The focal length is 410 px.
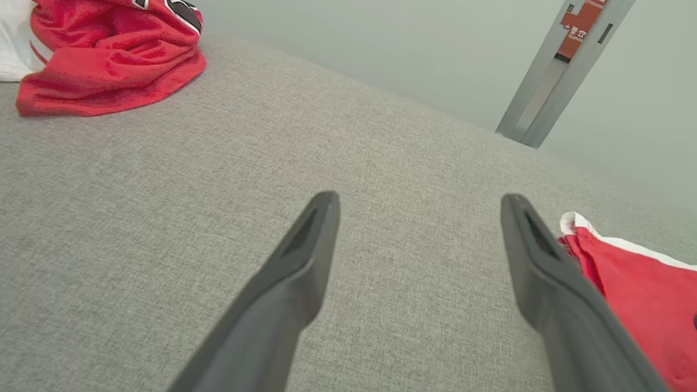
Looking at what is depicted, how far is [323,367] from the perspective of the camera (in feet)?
0.67

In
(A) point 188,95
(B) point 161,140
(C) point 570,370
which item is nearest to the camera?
(C) point 570,370

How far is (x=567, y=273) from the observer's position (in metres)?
0.07

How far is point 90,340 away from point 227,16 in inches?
26.96

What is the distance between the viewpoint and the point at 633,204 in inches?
16.19

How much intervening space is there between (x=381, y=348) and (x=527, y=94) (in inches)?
25.37

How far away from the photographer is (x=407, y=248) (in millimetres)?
269

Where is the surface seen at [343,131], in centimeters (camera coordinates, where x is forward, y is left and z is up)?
(35.8, 0.3, 5.8)

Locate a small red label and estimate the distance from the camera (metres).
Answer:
(580, 19), 0.613 metres

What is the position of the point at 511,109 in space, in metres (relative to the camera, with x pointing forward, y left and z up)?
(0.730, -0.312, 0.168)

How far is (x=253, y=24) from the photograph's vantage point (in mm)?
747

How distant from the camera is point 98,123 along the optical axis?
0.29 m

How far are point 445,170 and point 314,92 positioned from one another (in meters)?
0.15

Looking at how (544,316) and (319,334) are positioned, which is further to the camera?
(319,334)

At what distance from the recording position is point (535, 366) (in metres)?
0.22

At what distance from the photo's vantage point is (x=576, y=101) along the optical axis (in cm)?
68.6

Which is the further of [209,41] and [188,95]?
[209,41]

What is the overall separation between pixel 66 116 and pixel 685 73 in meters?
0.86
